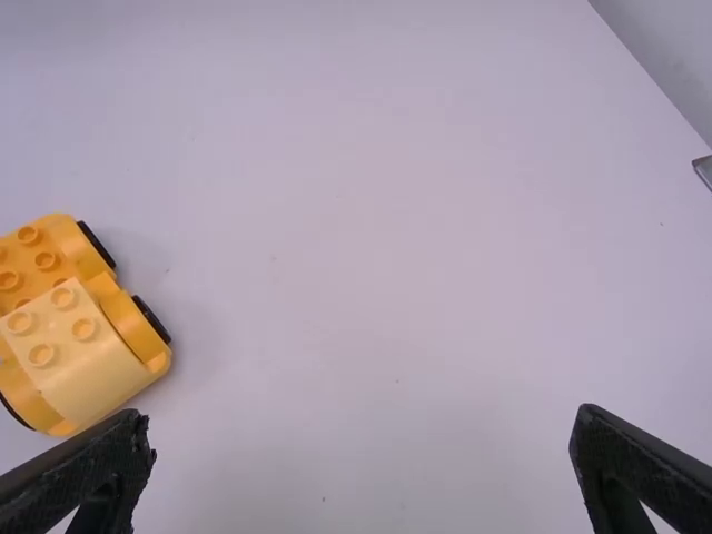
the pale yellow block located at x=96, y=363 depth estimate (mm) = 167
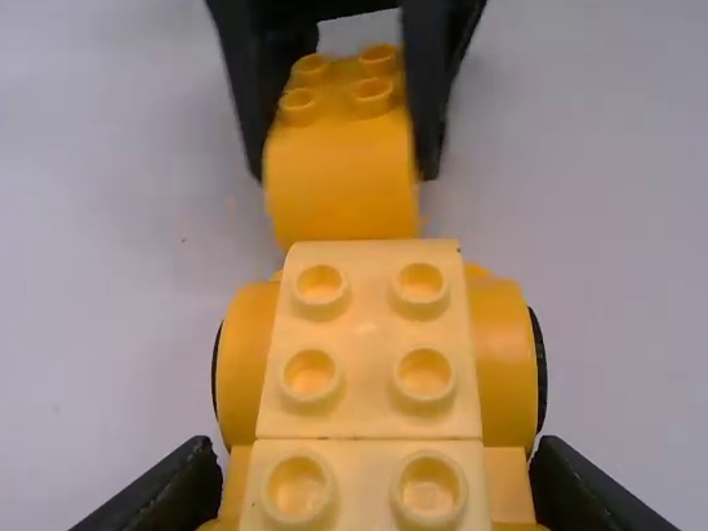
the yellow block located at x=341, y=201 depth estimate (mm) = 110
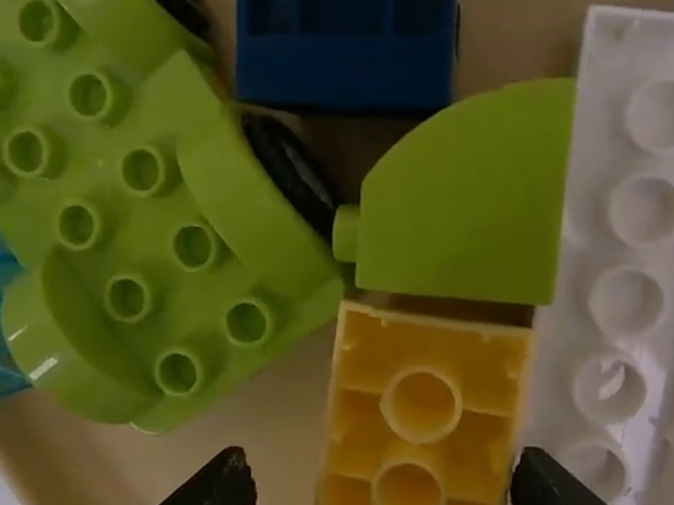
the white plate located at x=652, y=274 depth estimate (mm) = 94
